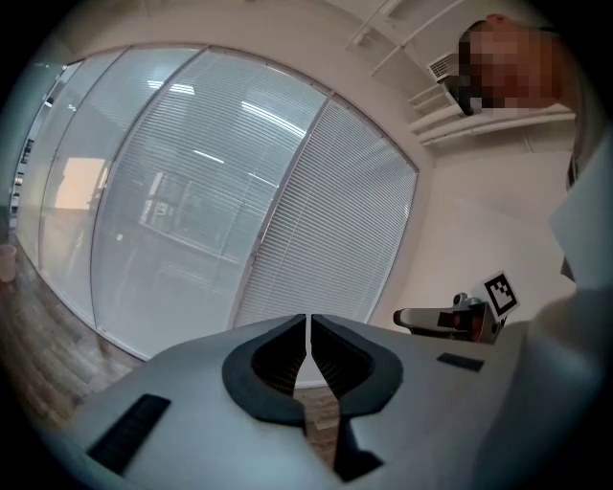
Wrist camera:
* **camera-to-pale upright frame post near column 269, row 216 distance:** 0.79 m.
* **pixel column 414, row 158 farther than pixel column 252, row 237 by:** 0.37 m.
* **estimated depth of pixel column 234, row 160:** 0.69 m.
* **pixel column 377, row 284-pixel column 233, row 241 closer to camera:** Pixel column 233, row 241.
